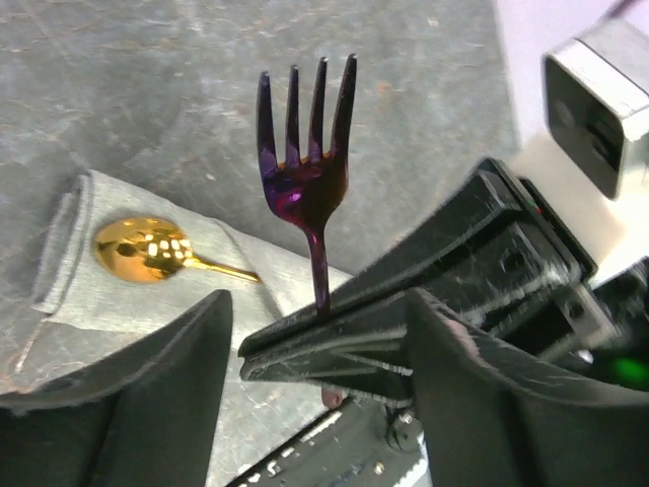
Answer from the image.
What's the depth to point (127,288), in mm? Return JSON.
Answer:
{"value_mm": 268}
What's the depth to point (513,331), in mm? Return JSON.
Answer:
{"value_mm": 168}
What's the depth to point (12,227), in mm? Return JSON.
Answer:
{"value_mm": 249}
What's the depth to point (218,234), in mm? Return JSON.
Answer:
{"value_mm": 307}
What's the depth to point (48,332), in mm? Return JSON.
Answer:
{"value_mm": 259}
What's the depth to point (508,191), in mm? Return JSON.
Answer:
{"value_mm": 166}
